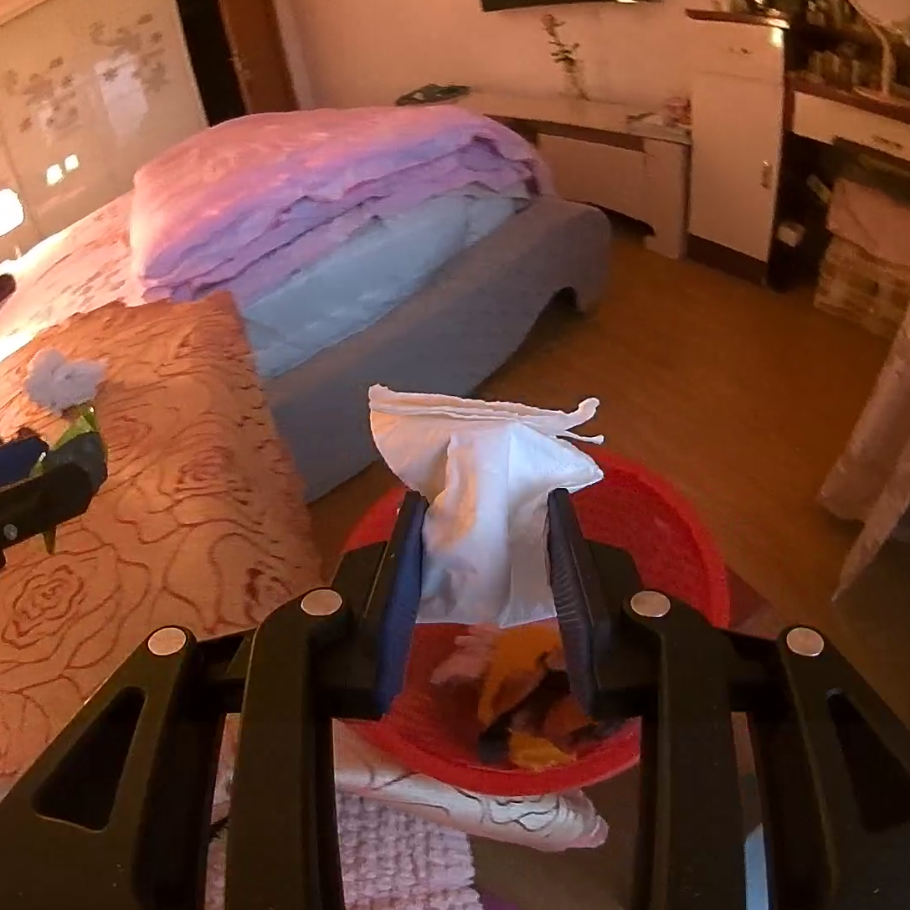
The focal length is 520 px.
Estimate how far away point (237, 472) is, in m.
0.29
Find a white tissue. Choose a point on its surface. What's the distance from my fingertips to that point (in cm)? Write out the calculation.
Where the fingertips would meet: pixel (491, 525), depth ≈ 12.9 cm
White tissue: pixel (484, 465), depth ≈ 11.8 cm
Forward = object depth − fingertip depth = 11.8 − 12.9 = -1.1 cm
Right of the fingertips ≈ -0.2 cm
Down from the fingertips ≈ -1.8 cm
Total distance = √(forward² + right² + down²) = √((-1.1)² + (-0.2)² + (-1.8)²) = 2.1 cm
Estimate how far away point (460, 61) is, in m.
2.32
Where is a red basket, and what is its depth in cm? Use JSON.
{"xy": [633, 510], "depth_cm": 28.7}
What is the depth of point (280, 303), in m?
0.87
